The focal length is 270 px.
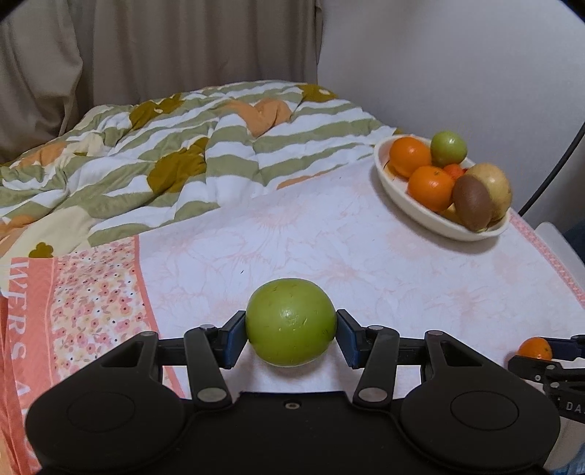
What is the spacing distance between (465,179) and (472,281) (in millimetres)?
107

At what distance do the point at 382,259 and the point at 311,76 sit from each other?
4.404 feet

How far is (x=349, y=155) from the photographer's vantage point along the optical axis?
62.3cm

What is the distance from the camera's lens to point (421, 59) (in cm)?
70.9

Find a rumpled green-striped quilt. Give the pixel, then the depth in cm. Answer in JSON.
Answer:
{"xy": [165, 146], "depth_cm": 66.3}

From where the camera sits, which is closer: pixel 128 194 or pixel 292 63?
pixel 128 194

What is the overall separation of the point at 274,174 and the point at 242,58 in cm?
92.6

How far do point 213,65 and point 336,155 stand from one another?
91.0 cm

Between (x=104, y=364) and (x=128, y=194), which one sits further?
(x=128, y=194)

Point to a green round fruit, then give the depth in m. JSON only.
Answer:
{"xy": [291, 325], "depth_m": 0.128}

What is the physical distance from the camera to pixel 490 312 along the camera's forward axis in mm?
219

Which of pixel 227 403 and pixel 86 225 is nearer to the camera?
pixel 227 403

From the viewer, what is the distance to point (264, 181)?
0.608 m

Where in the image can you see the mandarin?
(535, 349)

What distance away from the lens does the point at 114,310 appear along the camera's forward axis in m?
0.193

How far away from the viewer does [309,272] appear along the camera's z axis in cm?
23.4

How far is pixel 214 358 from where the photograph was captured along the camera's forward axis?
84 mm

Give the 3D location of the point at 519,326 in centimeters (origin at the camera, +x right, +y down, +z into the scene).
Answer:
(24.2, 7.6, 20.9)

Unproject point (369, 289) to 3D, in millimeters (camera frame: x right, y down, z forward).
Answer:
(66, 30, 229)

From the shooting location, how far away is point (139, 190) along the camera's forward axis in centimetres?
54.0
